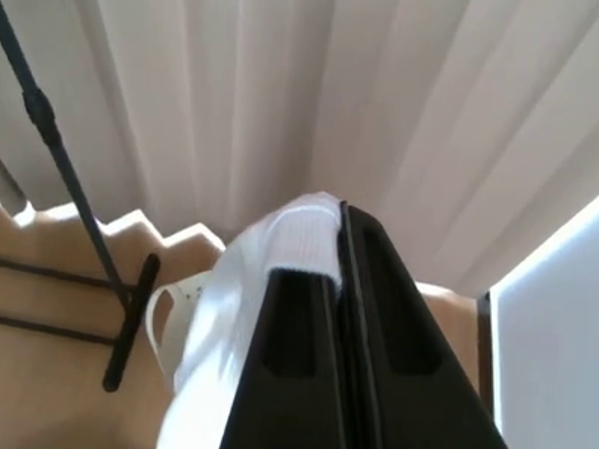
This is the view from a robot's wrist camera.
the spot at 52,241 ↔ the spot at 195,3 distance (cm): 95.0
Euclidean the spot at 587,399–the spot at 386,97 (cm): 69.3
the spot at 52,241 depth from viewpoint (cm): 147.8
the spot at 386,97 depth estimate (cm): 91.2
